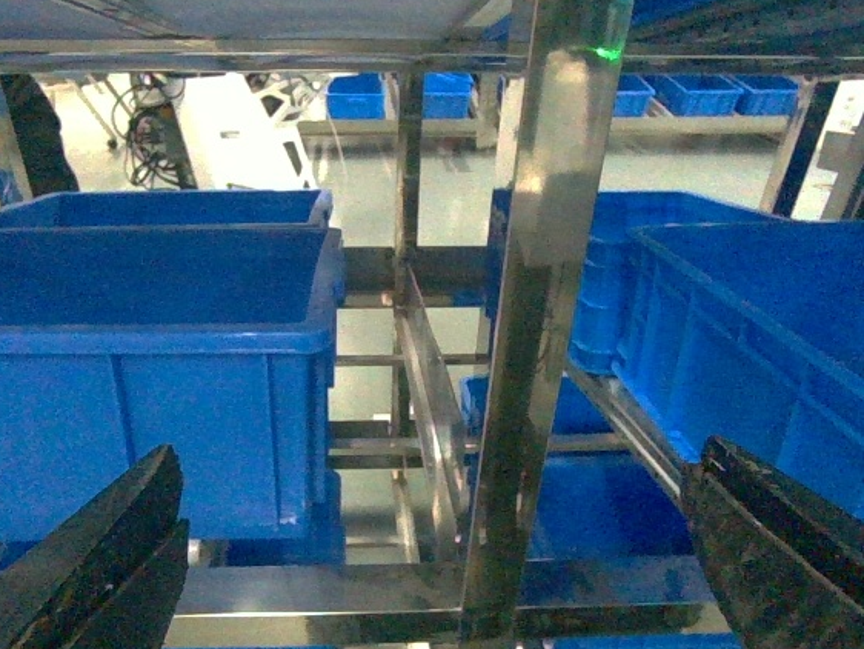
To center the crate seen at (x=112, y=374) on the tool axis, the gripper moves 184 mm left and 168 mm down.
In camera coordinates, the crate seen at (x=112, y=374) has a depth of 399 mm.
